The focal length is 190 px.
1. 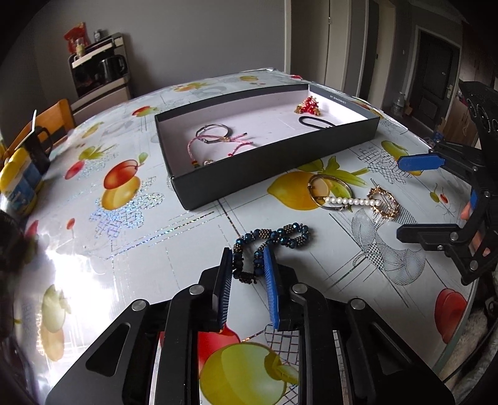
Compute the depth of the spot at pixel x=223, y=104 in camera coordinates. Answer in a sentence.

Measured from the camera, the spot at pixel x=223, y=104 is 0.271 metres away.

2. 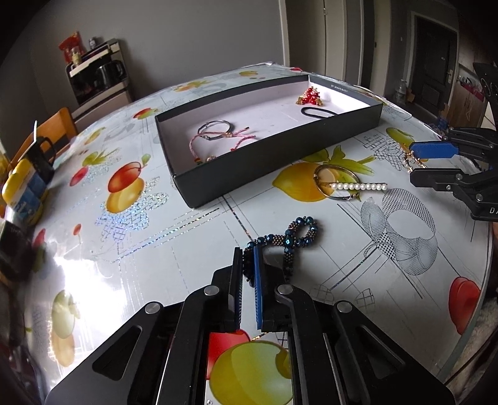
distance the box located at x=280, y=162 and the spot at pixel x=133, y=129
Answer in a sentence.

The distance of the box located at x=280, y=162 from the spot at pixel x=133, y=129 is about 0.331 metres.

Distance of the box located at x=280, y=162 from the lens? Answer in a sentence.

From the lens, the box located at x=280, y=162 is about 0.180 metres away.

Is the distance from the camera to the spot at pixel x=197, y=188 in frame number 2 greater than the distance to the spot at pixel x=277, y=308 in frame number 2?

yes

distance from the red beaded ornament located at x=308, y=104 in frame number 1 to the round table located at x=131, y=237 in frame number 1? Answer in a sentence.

Going straight from the red beaded ornament located at x=308, y=104 in frame number 1 to the round table located at x=131, y=237 in frame number 1 covers 0.321 metres.

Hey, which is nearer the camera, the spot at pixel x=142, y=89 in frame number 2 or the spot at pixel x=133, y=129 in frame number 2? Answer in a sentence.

Of the spot at pixel x=142, y=89 in frame number 2 and the spot at pixel x=133, y=129 in frame number 2, the camera is closer to the spot at pixel x=133, y=129 in frame number 2.

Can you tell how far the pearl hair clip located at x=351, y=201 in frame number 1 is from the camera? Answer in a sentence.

Seen from the camera, the pearl hair clip located at x=351, y=201 in frame number 1 lies at a depth of 0.159 metres.

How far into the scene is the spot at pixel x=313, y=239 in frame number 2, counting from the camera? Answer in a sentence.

The depth of the spot at pixel x=313, y=239 in frame number 2 is 0.132 metres.

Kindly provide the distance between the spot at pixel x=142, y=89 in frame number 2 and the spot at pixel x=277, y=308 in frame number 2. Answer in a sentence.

The actual distance between the spot at pixel x=142, y=89 in frame number 2 and the spot at pixel x=277, y=308 in frame number 2 is close to 1.491 metres.

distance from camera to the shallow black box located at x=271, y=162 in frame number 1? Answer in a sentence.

The distance from the camera to the shallow black box located at x=271, y=162 in frame number 1 is 0.174 metres.

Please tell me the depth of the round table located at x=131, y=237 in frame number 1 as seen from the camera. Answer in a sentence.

Looking through the camera, the round table located at x=131, y=237 in frame number 1 is about 0.150 metres away.

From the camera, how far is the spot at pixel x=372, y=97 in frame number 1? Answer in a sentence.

The photo places the spot at pixel x=372, y=97 in frame number 1 at a depth of 2.361 metres.

